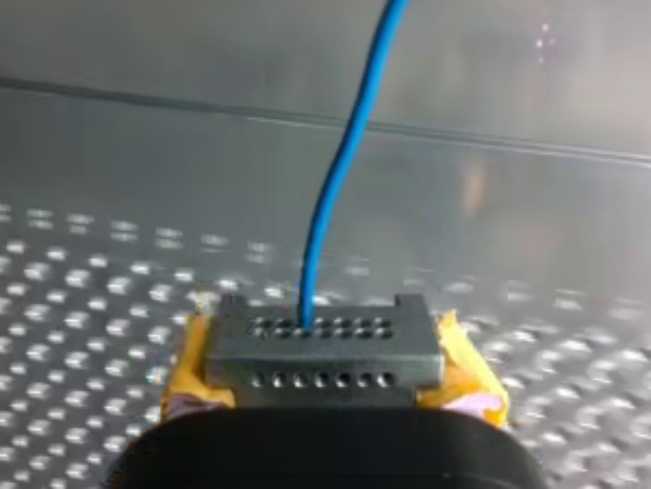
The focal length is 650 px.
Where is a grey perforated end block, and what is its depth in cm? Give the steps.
Pixel: (361, 361)
Edges: (207, 350), (439, 350)
Apparent size = 439 − 207 = 232 px
Actual size ≈ 4.0 cm
Distance from the camera = focal length × actual size ÷ apparent size = 650 × 4.0 ÷ 232 = 11.2 cm
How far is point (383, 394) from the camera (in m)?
0.111
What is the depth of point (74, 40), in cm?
25.6
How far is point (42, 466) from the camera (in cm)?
32.2
